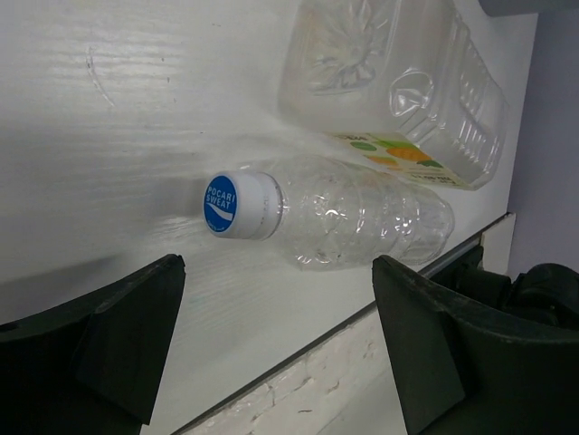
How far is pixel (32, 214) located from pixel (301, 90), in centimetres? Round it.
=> 14 centimetres
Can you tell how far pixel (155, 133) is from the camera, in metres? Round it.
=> 0.15 metres
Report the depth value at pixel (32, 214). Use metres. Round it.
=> 0.13 metres
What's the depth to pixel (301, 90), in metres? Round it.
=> 0.19 metres
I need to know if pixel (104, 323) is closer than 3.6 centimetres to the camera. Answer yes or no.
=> no
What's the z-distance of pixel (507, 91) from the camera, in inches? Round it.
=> 20 inches
